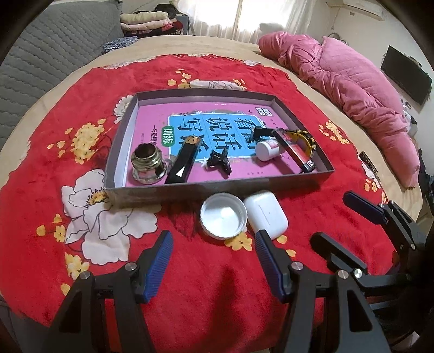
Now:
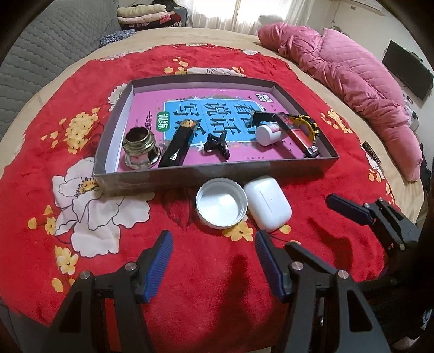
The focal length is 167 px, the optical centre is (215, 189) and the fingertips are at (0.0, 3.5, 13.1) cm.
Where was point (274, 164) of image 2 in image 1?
[272, 179]
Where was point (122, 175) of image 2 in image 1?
[132, 190]
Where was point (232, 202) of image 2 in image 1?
[233, 215]
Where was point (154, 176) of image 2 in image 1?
[162, 191]
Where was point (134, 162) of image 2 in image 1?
[142, 176]
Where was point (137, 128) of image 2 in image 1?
[145, 145]
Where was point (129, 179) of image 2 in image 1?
[137, 193]
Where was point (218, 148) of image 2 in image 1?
[220, 164]
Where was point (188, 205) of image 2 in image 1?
[192, 217]
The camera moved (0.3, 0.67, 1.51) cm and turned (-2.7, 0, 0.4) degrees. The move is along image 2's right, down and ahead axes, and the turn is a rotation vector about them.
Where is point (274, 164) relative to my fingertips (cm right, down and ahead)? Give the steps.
In image 1: (272, 179)
Lens distortion: small
Corrected for the turn = (272, 179) rotated by (2.7, 0, -0.4) degrees = (272, 171)
Parallax in y = 171 - 164 = 7 px, too small to triangulate
Depth ≈ 16.5 cm
Right of the camera ≈ 6.2 cm
Down from the camera ≈ -2.7 cm
From the fingertips = (right, down, depth) - fingertips = (6.2, -2.7, 16.5) - (0.0, 3.5, 13.1) = (6.2, -6.2, 3.4) cm
Between the fingers? no
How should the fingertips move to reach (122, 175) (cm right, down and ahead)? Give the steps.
In image 1: (132, 190)
Lens distortion: too large to triangulate
Depth ≈ 13.3 cm
Right of the camera ≈ -8.3 cm
Down from the camera ≈ -1.3 cm
From the fingertips = (right, down, depth) - fingertips = (-8.3, -1.3, 13.3) - (0.0, 3.5, 13.1) = (-8.3, -4.8, 0.2) cm
Between the fingers? no
